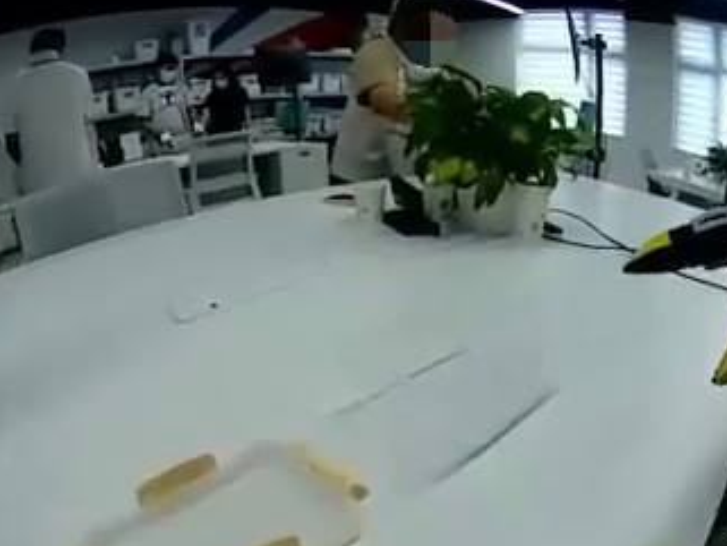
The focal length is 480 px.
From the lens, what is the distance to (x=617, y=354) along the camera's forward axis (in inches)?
18.95

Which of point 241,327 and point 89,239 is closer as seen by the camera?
point 241,327

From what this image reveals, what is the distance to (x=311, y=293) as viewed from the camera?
0.637m

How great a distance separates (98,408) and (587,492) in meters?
0.425

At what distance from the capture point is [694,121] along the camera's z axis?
417.6 centimetres

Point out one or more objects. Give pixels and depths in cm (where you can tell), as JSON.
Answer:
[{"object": "flat clear sheet", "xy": [445, 413]}, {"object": "potted plant", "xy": [490, 146], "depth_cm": 83.9}]

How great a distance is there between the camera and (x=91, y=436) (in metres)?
0.348

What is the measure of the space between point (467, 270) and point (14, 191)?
2.526 metres

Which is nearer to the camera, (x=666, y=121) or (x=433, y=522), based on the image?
(x=433, y=522)

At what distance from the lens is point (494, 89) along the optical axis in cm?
84.7

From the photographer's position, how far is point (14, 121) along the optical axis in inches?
75.58

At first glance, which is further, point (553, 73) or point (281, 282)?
point (553, 73)

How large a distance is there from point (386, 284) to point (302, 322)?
161 millimetres

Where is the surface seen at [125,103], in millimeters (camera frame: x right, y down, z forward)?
(-2748, -2156, 5001)

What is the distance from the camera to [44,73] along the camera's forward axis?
1947mm

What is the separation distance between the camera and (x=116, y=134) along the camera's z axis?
4.939m

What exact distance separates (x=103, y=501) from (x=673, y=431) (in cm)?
47.9

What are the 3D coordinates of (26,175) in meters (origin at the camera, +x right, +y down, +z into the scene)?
(-1.724, -0.601, 2.029)
